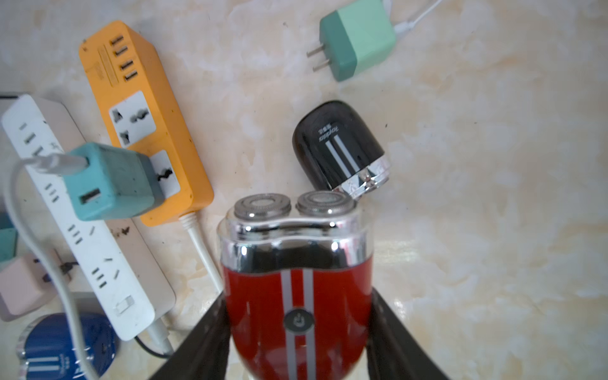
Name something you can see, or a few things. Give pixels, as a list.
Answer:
- electric shaver [298, 256]

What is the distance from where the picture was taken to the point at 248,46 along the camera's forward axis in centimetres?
19.4

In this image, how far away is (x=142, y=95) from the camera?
0.170 m

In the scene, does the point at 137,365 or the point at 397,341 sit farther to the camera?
the point at 137,365

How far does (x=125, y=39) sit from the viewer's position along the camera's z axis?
17.4cm

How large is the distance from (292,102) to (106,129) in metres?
0.187

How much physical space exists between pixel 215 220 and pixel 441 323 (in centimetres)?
20.6

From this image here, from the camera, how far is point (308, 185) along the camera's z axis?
18.5cm

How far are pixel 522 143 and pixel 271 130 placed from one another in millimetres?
201

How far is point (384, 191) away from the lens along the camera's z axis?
177mm

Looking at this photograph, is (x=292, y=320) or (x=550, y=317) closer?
(x=292, y=320)

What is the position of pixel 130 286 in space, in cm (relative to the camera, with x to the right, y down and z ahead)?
(-13.8, 8.0, 17.6)

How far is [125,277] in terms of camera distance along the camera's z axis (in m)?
0.176

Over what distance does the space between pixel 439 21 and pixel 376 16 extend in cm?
6.4

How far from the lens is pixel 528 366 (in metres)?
0.163

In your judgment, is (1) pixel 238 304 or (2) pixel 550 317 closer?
(1) pixel 238 304

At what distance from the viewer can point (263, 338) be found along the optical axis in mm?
69

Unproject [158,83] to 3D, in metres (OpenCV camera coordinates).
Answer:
(-0.118, -0.078, 0.181)
